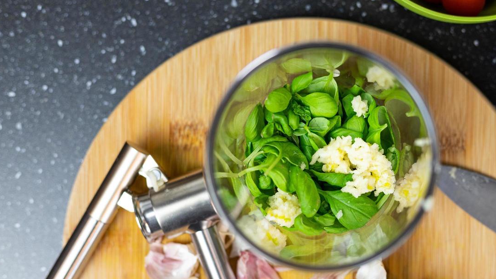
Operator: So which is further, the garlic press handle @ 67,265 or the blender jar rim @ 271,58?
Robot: Probably the garlic press handle.
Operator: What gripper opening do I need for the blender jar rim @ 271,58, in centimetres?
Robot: It measures about 10.0 cm.
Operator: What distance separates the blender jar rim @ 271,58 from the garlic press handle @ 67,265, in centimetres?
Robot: 16.0 cm or so.
